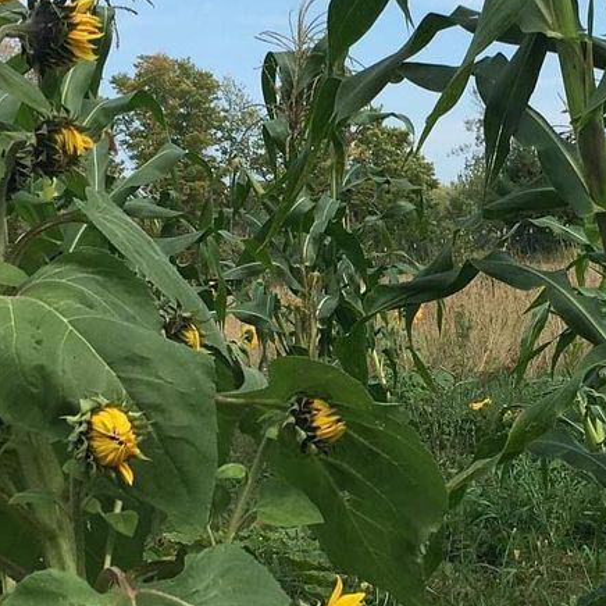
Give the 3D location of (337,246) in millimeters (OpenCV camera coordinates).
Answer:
(133, -215, 5015)

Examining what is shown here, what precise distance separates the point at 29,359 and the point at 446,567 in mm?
3513

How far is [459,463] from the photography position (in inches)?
243

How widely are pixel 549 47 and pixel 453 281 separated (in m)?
0.51

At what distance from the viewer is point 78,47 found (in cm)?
152

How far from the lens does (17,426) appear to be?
1244 mm

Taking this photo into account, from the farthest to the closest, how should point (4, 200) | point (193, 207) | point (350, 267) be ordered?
point (193, 207)
point (350, 267)
point (4, 200)

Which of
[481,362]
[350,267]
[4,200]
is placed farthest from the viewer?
[481,362]

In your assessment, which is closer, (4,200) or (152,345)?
(152,345)

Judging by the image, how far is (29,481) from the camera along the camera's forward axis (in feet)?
4.65

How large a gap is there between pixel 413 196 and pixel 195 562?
204 inches

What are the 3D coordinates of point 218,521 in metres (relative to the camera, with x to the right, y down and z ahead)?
(-0.12, 0.31, 1.88)

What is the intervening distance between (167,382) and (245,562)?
0.63 feet

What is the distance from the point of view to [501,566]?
455cm

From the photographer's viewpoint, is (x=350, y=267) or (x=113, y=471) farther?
(x=350, y=267)

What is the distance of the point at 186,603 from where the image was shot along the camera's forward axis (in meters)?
1.22

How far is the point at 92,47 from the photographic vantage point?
1.53 meters

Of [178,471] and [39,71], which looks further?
[39,71]

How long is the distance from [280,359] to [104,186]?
1594mm

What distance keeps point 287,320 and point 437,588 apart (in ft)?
5.69

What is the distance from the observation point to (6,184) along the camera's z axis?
4.95ft

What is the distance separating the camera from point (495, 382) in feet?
26.5

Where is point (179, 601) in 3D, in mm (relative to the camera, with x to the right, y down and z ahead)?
(-114, 278, 1220)
